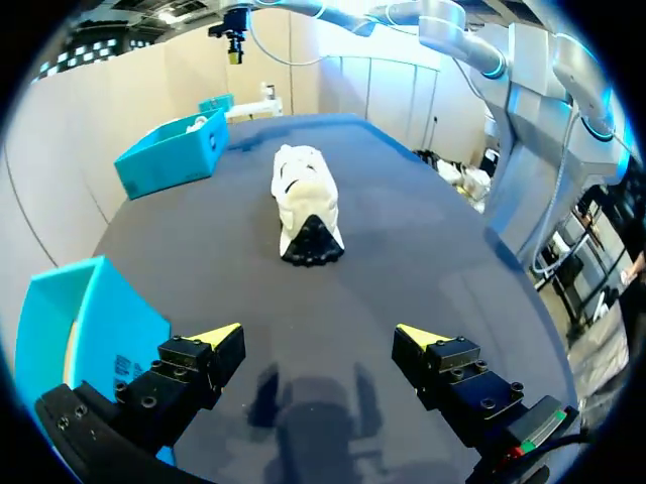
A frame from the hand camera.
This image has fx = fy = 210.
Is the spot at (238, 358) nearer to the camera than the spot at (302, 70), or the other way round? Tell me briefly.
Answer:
That's the spot at (238, 358).
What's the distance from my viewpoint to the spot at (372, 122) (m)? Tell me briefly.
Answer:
I'd estimate 2.06 m.
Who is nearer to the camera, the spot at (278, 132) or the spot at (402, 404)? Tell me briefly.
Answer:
Closer: the spot at (402, 404)
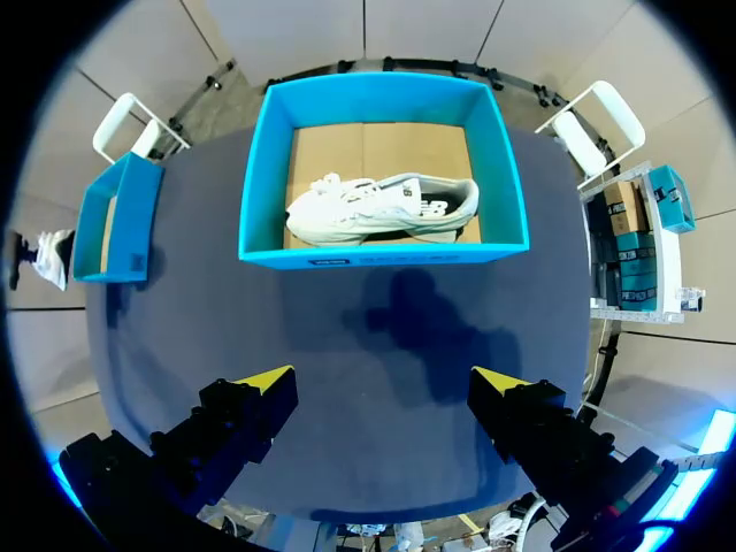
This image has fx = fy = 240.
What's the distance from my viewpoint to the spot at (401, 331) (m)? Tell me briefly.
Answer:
I'd estimate 0.40 m.
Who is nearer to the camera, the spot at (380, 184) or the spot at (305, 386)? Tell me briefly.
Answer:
Closer: the spot at (380, 184)
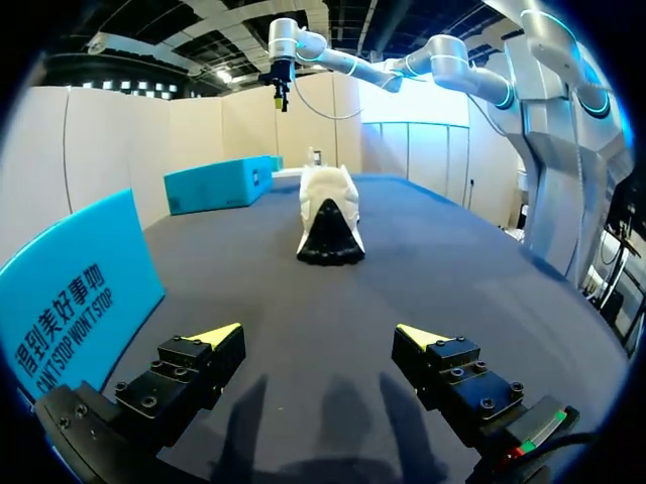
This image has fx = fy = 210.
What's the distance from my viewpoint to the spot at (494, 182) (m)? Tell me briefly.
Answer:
I'd estimate 1.92 m.
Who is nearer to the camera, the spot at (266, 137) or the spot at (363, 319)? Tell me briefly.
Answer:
Closer: the spot at (363, 319)
